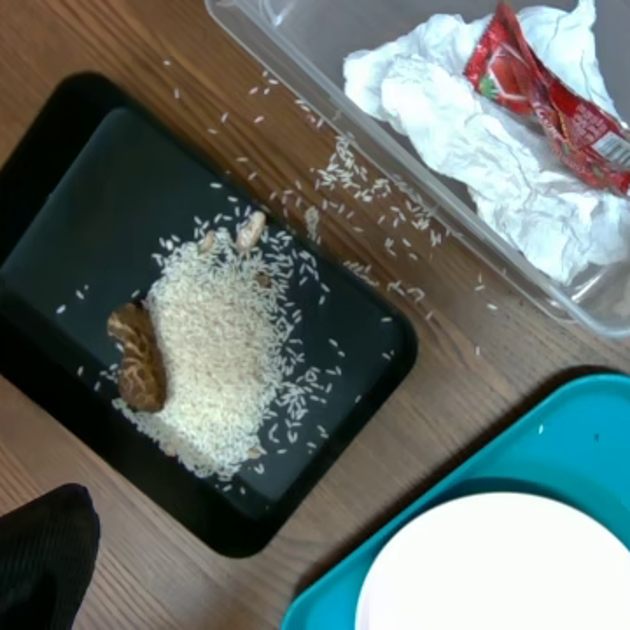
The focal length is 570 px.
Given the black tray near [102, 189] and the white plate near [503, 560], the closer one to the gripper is the white plate.
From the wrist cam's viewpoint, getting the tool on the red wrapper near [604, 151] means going up.
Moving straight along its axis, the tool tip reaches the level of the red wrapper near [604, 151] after 23.8 cm.
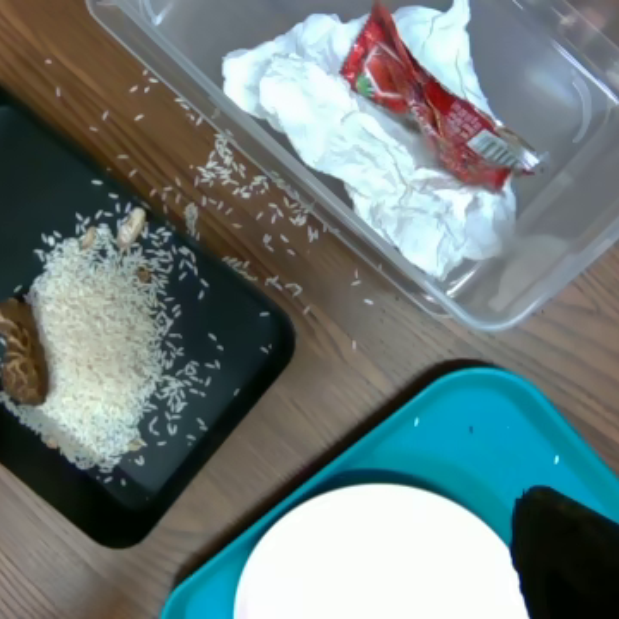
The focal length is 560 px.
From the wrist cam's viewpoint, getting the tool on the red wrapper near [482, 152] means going up.
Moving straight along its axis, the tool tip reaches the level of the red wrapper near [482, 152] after 23.6 cm.
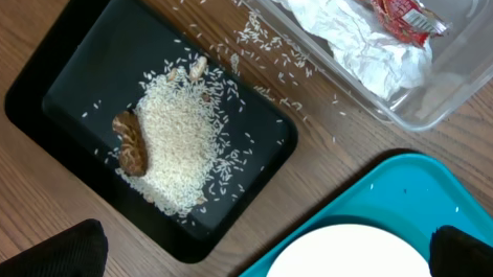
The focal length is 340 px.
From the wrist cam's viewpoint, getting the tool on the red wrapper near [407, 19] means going up.
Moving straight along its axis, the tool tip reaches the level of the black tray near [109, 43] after 30.3 cm.
